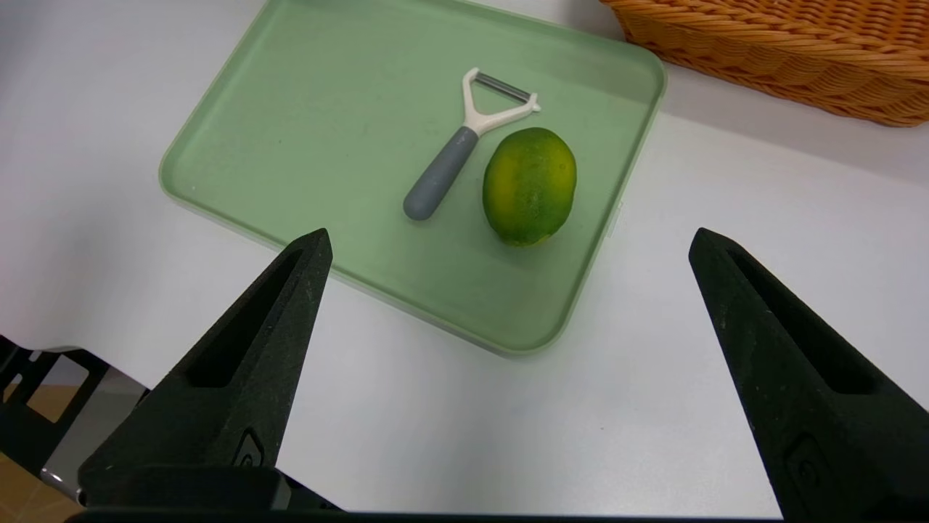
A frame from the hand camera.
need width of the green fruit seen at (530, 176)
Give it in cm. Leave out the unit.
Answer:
6.1
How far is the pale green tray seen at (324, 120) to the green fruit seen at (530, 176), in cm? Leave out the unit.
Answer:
21.6
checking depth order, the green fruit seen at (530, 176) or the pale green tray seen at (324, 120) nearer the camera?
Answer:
green fruit
